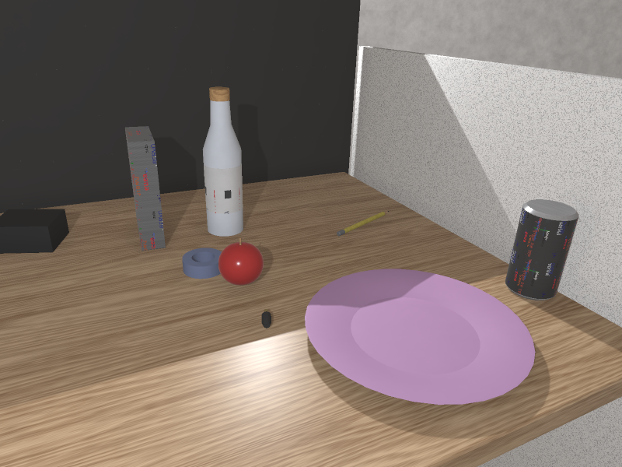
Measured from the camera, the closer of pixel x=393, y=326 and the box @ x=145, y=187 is pixel x=393, y=326.
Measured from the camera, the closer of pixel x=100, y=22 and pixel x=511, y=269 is pixel x=511, y=269.
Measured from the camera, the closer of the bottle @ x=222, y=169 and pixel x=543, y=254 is pixel x=543, y=254.
